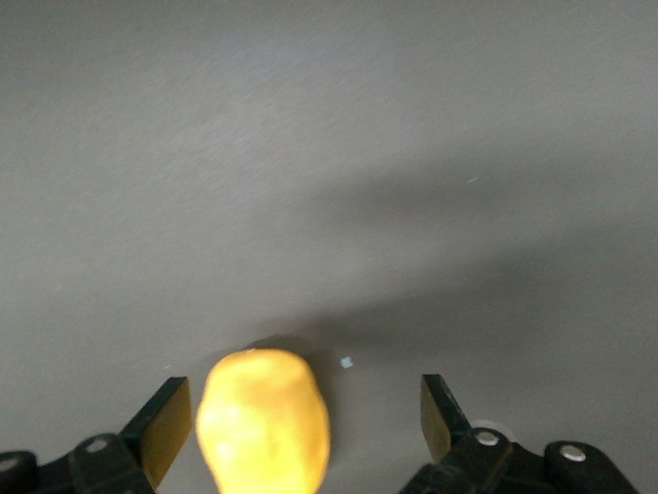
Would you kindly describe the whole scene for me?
A smooth, plain grey surface fills most of the view, with soft shadows across it. A yellow, slightly lumpy rounded object sits near the bottom edge, between the black gripper jaws. A tiny pale speck lies on the surface close to the object.
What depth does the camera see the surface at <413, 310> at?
22.2 centimeters
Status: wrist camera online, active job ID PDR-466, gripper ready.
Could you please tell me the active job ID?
The active job ID is PDR-466.
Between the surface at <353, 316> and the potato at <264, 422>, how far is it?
7.2 centimeters
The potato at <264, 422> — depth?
18.8 centimeters
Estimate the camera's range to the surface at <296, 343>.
23.0 centimeters
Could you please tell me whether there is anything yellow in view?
Yes, there is a bright yellow, rounded object near the bottom of the photo.
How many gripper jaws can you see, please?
Two gripper jaws are visible.
